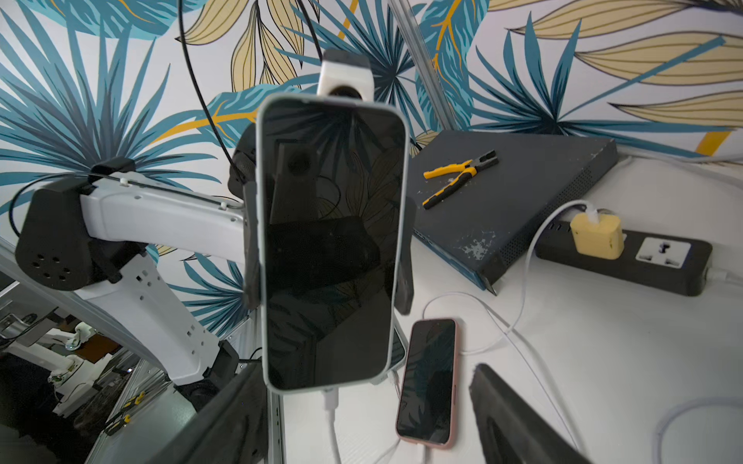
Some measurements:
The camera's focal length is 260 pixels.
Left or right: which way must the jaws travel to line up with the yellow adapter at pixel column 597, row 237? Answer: right
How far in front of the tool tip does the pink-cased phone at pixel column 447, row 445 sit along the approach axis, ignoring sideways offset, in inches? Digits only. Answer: 3.7
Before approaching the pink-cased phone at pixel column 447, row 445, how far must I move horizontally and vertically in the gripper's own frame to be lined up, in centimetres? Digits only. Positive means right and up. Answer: [+8.9, -24.0]
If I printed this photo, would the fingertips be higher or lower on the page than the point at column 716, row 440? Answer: higher
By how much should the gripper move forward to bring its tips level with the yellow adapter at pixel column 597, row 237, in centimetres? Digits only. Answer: 20.4
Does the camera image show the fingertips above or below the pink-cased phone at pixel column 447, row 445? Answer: above
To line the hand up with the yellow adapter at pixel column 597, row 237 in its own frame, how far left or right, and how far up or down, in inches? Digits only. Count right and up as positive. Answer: [+10.4, -2.2]
